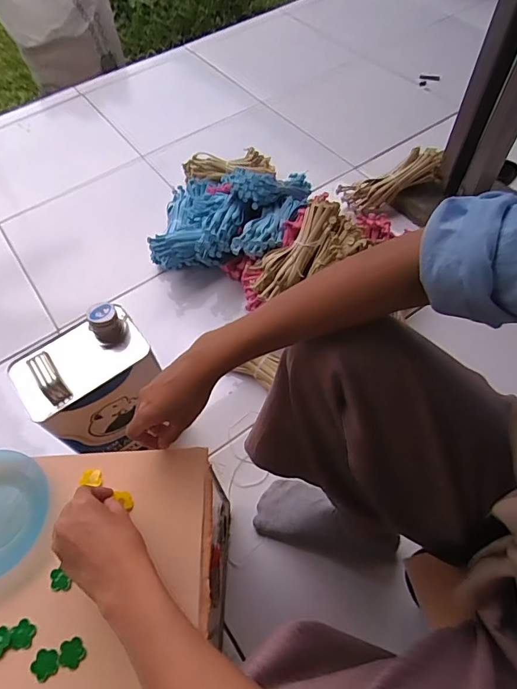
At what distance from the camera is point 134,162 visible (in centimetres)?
114.7

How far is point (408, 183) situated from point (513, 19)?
12.23 inches

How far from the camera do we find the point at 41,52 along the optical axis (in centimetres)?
142.9

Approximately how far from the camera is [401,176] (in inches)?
36.27

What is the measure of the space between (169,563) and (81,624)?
0.302 ft

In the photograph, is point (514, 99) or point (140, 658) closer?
point (140, 658)

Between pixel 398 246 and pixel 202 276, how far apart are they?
623 mm

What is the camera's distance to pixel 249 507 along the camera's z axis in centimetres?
68.5

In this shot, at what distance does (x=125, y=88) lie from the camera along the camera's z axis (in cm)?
141.0

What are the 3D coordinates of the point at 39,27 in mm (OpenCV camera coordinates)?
(-679, -985, 1371)

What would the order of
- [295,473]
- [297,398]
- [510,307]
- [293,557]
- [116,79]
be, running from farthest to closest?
[116,79], [293,557], [295,473], [297,398], [510,307]

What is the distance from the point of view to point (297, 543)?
64.8 cm

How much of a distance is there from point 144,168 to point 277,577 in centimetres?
99.6

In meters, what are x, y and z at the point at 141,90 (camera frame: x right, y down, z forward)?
(-0.382, -0.827, 1.440)

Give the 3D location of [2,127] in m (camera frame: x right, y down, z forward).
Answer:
(-0.694, -0.587, 1.199)

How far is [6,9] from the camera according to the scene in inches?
50.95

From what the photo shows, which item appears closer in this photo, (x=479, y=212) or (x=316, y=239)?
(x=479, y=212)

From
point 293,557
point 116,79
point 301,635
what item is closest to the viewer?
point 301,635

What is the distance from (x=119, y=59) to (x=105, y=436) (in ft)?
4.92

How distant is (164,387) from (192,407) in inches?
1.25

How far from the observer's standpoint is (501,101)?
78.1cm

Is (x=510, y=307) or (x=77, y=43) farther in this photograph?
(x=77, y=43)

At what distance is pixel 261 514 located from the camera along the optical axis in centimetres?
66.7
